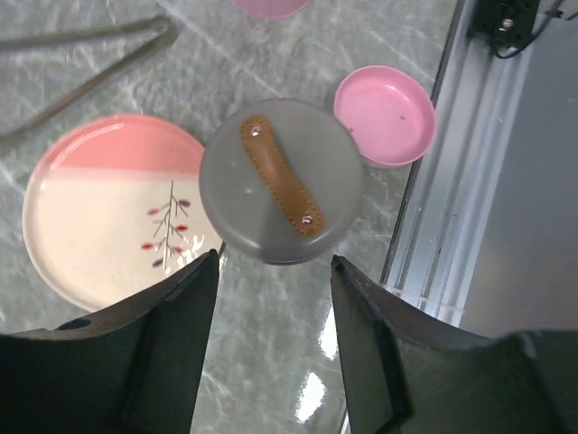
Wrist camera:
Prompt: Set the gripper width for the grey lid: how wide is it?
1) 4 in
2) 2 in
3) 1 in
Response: 1

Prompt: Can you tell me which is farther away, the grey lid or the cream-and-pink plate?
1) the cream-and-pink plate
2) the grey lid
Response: 1

